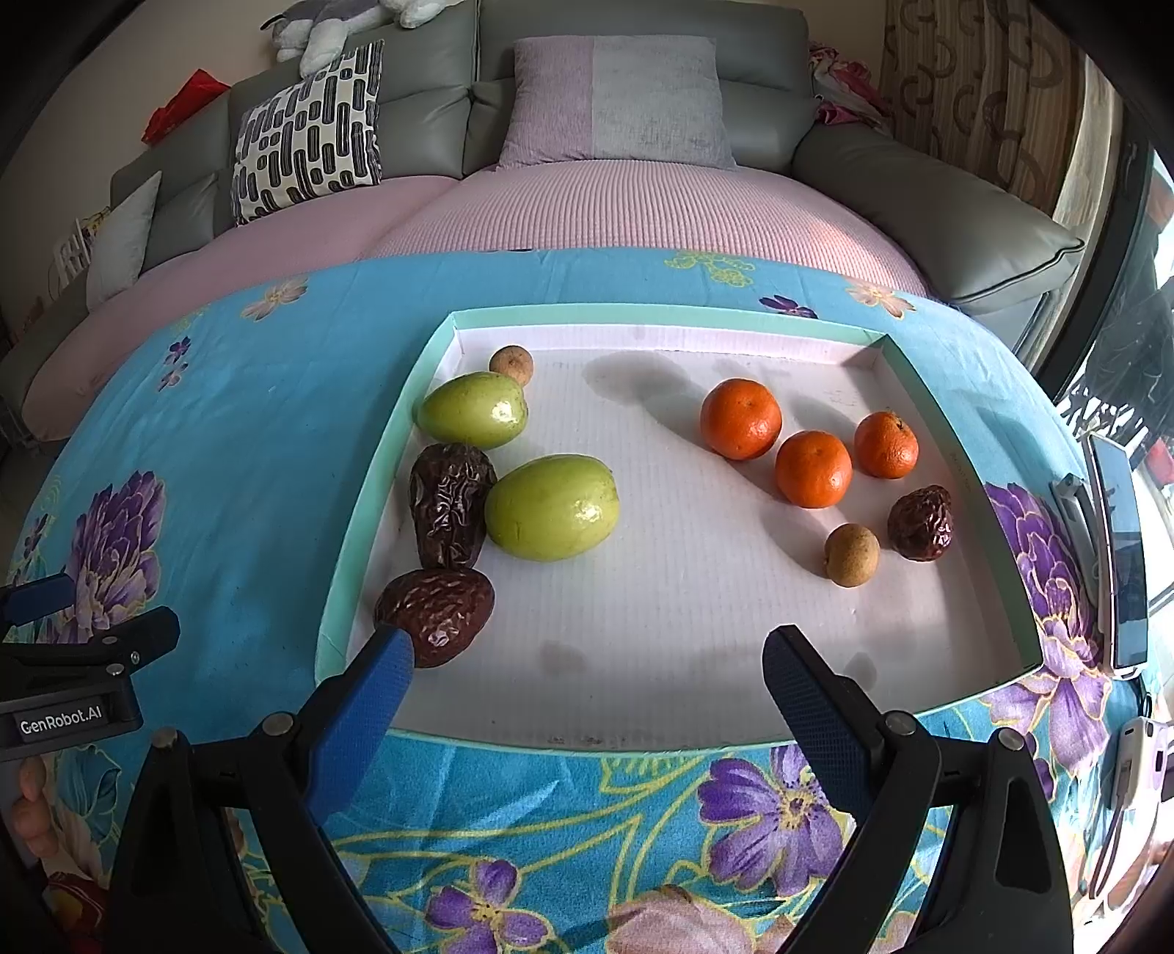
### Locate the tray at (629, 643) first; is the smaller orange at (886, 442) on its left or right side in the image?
Right.

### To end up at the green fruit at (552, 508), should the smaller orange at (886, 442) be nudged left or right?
Left.

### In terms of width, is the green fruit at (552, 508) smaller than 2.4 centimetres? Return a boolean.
False

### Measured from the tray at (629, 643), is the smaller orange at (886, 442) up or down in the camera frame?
Up.

